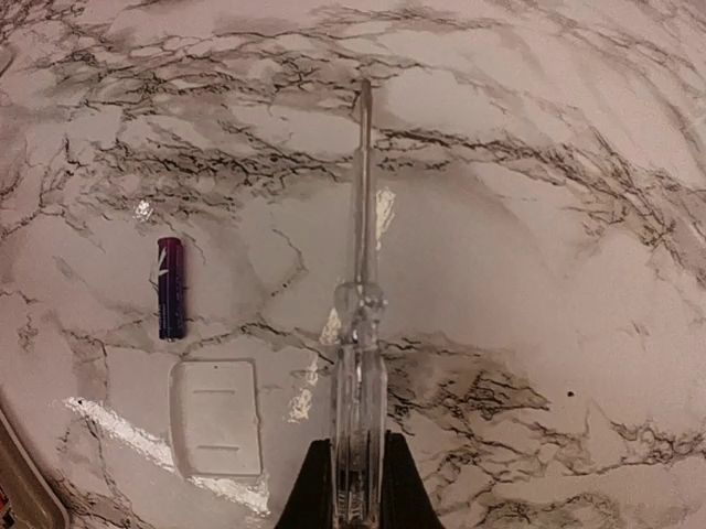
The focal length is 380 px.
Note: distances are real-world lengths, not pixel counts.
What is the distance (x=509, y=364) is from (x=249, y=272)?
116mm

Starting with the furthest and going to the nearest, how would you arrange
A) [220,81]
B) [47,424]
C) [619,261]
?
[220,81], [619,261], [47,424]

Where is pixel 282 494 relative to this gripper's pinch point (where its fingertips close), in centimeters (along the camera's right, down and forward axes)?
(-2.7, 4.2, 3.8)

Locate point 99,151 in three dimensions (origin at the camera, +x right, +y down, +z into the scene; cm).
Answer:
(-13.3, -6.0, 17.2)

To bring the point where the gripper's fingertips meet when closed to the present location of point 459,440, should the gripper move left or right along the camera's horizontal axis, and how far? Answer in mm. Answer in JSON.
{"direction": "right", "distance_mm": 45}

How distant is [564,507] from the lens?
0.423 ft

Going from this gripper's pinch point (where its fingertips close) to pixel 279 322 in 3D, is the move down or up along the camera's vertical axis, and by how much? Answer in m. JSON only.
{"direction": "up", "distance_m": 0.027}

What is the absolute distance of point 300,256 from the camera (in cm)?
15.8

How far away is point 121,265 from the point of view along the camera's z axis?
0.510ft

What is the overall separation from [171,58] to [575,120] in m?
0.239

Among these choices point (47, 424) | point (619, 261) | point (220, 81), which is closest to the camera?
point (47, 424)

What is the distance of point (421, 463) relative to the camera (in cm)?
13.6

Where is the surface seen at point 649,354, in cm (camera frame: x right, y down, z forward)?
(15.5, 4.7, 14.7)

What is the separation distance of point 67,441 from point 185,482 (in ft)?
0.212

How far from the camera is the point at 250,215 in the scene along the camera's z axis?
16.2 cm

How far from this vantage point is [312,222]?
16.2cm

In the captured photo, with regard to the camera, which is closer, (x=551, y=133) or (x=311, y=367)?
(x=311, y=367)

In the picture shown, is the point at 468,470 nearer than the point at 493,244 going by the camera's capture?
Yes

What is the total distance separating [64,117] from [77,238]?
3.49 inches

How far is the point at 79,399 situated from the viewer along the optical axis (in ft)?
0.455

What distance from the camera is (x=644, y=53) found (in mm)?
205

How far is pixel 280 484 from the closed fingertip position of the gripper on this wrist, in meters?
0.061

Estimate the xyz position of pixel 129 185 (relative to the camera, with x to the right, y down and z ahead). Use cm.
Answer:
(-10.6, -3.8, 16.6)

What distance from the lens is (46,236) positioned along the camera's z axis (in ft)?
0.521

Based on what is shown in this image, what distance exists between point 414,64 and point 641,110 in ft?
0.530

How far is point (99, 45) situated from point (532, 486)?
1.170ft
